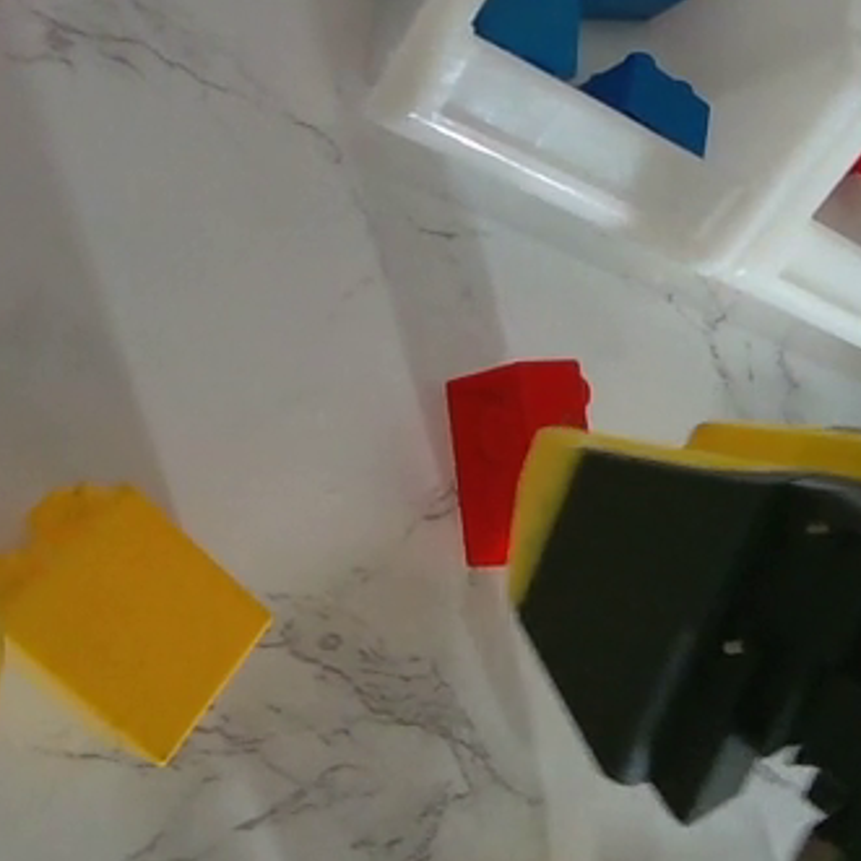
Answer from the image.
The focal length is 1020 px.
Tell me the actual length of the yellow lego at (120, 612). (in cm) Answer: about 4.7 cm
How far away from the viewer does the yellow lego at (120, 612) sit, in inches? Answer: about 6.9 in
